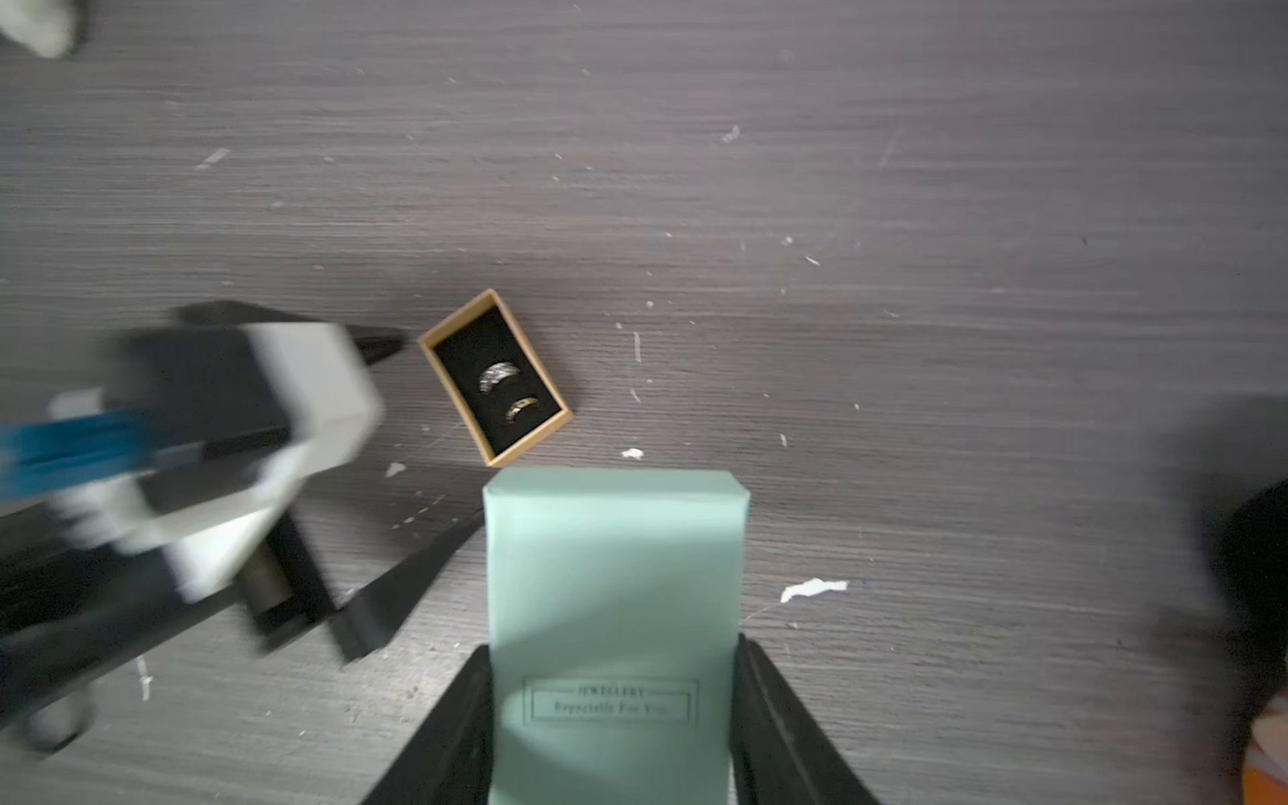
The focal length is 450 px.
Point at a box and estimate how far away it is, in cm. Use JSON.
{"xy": [476, 339], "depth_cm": 25.4}
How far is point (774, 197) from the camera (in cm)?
26.4
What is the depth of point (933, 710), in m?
0.213
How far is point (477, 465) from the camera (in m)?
0.256
